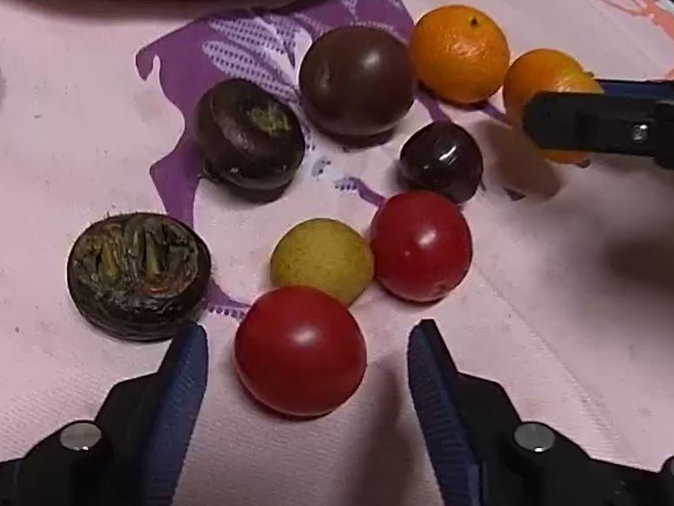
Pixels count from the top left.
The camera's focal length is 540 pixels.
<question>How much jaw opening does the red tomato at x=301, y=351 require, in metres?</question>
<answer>0.030 metres.</answer>
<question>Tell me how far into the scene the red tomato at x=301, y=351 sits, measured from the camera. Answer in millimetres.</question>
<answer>113 millimetres.</answer>
